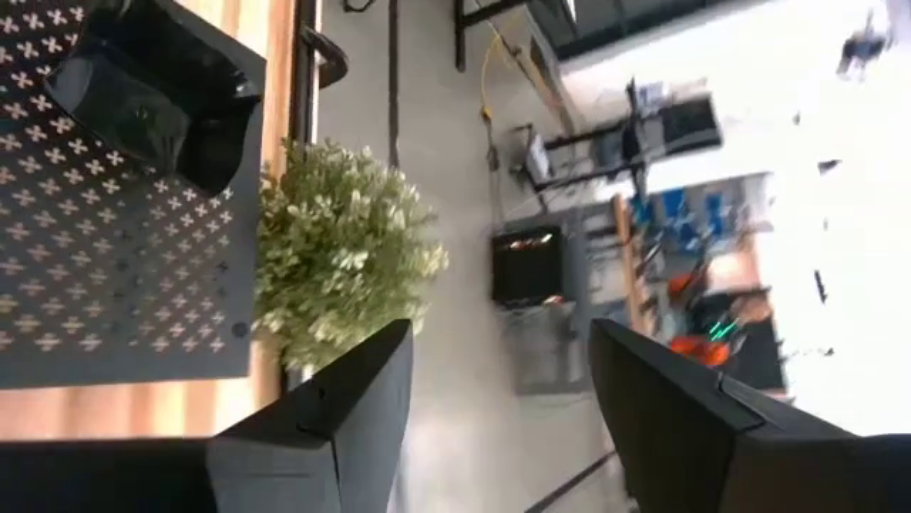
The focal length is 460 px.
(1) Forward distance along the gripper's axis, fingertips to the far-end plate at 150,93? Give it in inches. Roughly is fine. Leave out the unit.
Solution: 7
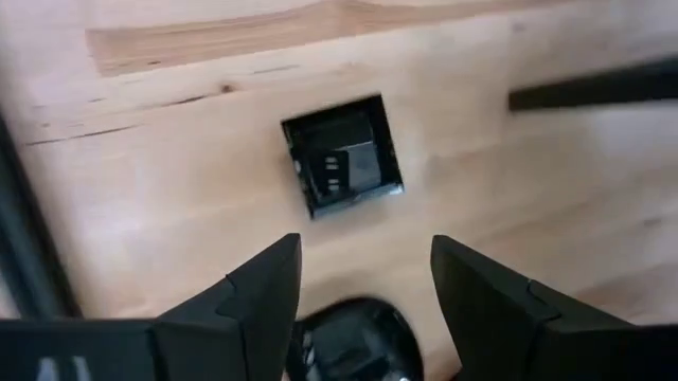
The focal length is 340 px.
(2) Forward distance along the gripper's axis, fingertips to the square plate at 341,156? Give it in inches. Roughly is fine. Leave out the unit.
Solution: 5
